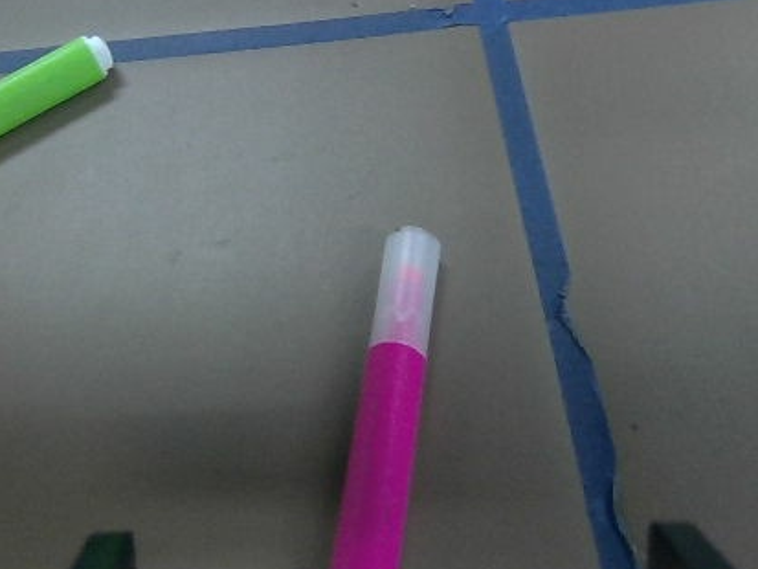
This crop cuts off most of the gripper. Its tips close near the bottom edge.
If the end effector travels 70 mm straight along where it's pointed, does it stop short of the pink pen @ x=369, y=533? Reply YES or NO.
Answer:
NO
